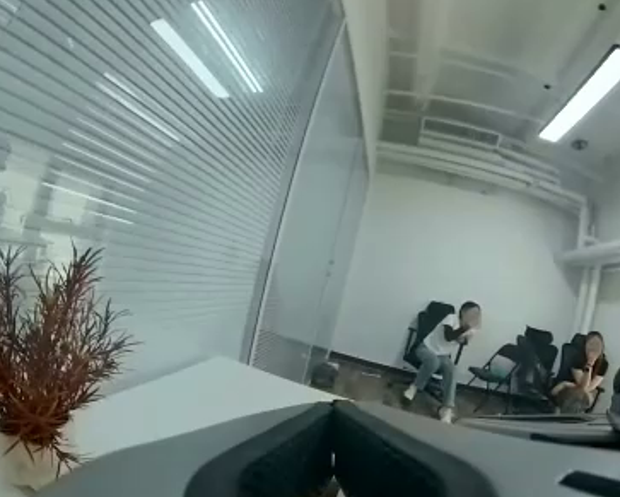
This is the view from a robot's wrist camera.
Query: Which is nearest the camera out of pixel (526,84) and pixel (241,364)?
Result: Looks like pixel (241,364).
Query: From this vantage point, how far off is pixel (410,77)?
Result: Roughly 2.51 m from the viewpoint.
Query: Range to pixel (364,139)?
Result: Depth: 2.28 m.
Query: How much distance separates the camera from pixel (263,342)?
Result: Maybe 1.09 m.
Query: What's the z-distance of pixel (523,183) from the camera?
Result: I'd say 2.58 m.
